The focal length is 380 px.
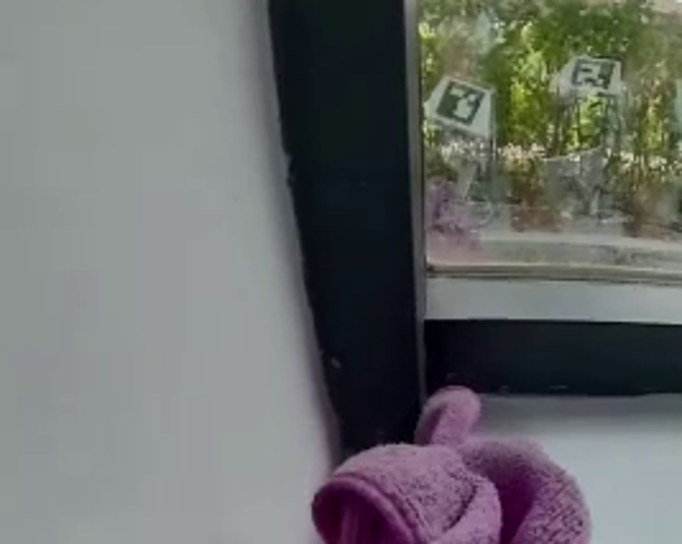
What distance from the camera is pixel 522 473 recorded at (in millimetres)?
77

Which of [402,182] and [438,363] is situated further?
[438,363]

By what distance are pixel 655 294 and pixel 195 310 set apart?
0.268 meters

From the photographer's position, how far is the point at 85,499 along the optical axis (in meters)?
0.052

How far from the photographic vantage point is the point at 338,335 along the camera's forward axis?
0.162 metres

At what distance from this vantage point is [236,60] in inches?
4.33

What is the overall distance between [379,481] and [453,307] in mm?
154

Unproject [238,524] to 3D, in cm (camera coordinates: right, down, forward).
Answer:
(-3.2, 6.8, 9.3)

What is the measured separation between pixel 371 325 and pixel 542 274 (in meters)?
0.163

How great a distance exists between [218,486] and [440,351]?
0.146 metres

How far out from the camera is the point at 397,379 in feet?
0.542

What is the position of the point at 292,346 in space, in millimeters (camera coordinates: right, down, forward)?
(-18, 27, 143)

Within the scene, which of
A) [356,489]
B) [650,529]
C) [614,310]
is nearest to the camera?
[356,489]

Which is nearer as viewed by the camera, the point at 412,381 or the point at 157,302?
the point at 157,302

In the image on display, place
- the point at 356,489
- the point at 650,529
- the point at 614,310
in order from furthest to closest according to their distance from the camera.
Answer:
the point at 614,310
the point at 650,529
the point at 356,489

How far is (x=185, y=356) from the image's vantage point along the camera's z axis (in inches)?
3.32

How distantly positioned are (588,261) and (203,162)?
10.45 inches

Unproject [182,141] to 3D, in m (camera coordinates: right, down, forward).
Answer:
(-0.035, -0.029, 0.088)

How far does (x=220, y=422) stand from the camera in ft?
0.310

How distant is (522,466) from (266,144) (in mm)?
122

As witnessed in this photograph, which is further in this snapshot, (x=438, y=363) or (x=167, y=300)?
(x=438, y=363)

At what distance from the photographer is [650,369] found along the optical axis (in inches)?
7.09

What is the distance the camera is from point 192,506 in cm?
7.8
